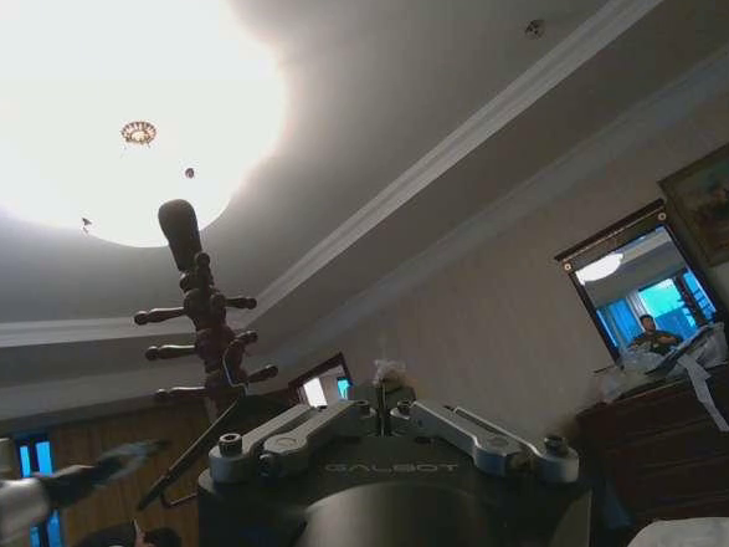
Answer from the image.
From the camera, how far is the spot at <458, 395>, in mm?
About 4058 mm.
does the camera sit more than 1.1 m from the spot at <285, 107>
Yes.
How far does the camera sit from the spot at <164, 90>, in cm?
About 177.0 cm.
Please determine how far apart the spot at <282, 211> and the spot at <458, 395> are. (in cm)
About 218.7 cm.
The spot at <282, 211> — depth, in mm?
About 2988 mm.
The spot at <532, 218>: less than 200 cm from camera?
No.
